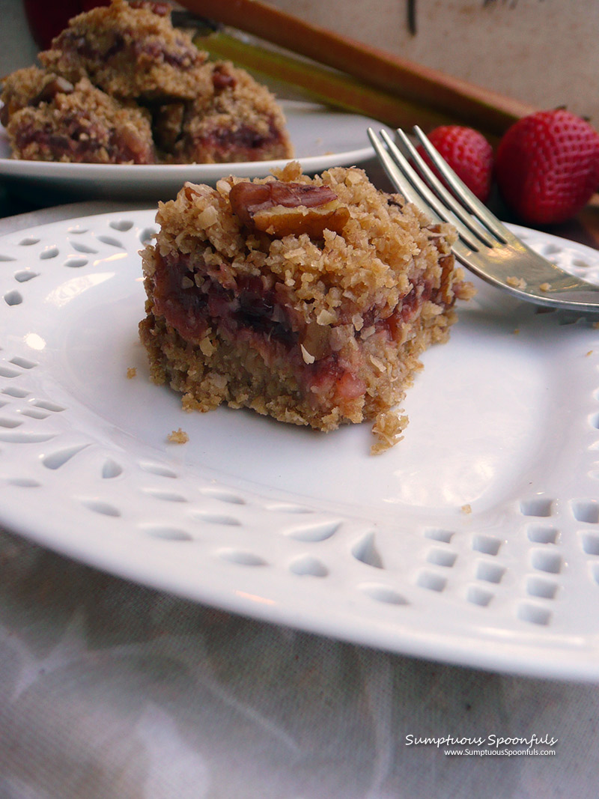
Which object has the greater depth, the pecan half on top at pixel (288, 207) or the strawberry at pixel (465, 156)?

the strawberry

Depth to the fork tine at pixel (426, 192), please. [cm] A rough figure will do. Say it as you would aloud.

twenty-five centimetres

Report the longest visible dimension of the pecan half on top at pixel (288, 207). [cm] A rough figure will do. Say it as you would aloud.

two centimetres

